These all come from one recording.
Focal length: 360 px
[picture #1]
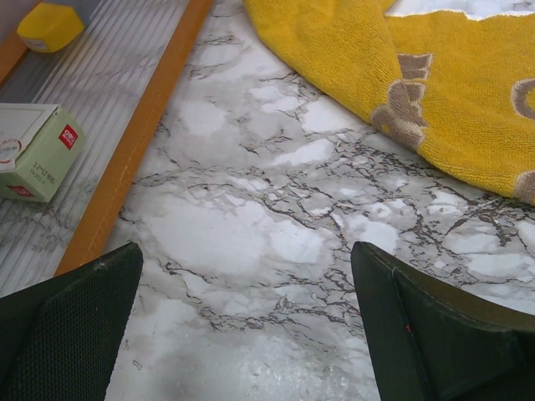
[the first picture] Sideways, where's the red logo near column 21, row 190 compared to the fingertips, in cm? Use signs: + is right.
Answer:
-14.4
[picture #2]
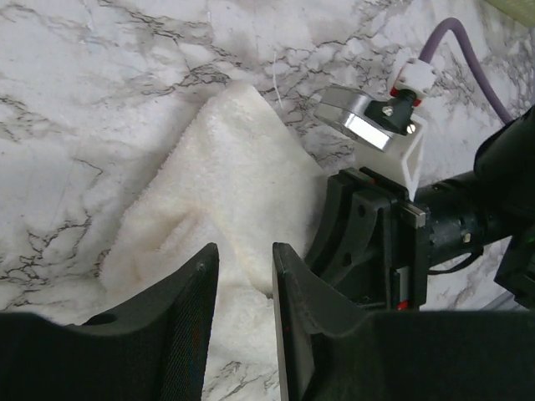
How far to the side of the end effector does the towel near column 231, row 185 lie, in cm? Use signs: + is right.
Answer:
-1.1
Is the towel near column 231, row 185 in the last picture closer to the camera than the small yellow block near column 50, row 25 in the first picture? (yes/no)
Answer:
yes
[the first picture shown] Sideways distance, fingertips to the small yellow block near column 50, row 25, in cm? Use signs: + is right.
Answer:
-17.8
